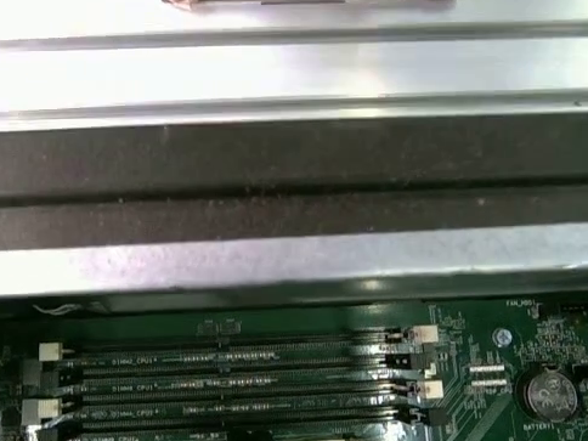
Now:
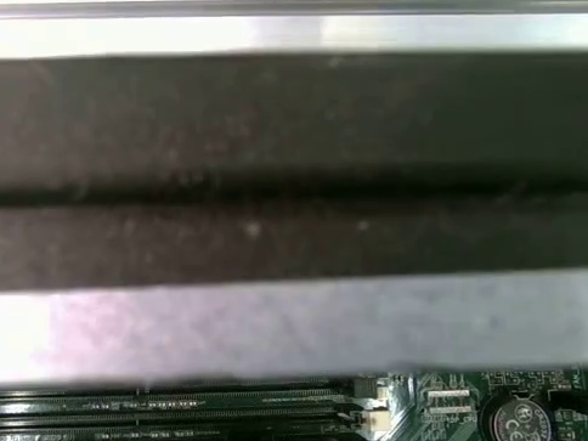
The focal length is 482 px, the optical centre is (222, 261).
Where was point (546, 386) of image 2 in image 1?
[570, 361]
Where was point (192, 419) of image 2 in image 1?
[268, 394]
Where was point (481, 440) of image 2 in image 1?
[516, 408]
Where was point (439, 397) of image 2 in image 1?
[478, 372]
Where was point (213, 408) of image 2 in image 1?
[284, 384]
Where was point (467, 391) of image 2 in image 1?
[502, 367]
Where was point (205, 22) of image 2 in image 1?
[257, 50]
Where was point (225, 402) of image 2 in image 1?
[295, 379]
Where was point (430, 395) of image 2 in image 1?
[471, 370]
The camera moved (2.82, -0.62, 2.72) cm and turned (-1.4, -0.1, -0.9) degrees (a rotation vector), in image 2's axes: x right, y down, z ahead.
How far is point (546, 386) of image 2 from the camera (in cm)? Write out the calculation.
Match in image 1: (570, 361)
Lens distortion: small
With the camera's turn undone = (570, 361) rotated by (1.4, 0.1, 0.9) degrees = (568, 354)
Parallax in y = 354 - 386 = -32 px
Pixels from centre = 354 - 261 = 93 px
Depth = (focal length × move down - pixels from centre × move ahead) / parallax = (482 × (-0.62) - 93 × 2.72) / (-32) = (-298.84 - 252.96) / (-32) = -551.8 / (-32) = 17.2 cm
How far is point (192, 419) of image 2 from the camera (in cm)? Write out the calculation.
Match in image 1: (268, 394)
Lens distortion: small
With the camera's turn undone = (268, 394) rotated by (1.4, 0.1, 0.9) degrees = (267, 382)
Parallax in x = 267 - 192 = 75 px
Pixels from centre = 267 - 222 = 45 px
Depth = (focal length × move right - pixels from centre × move ahead) / parallax = (482 × 2.82 - 45 × 2.72) / 75 = (1359.24 - 122.4) / 75 = 1236.84 / 75 = 16.5 cm
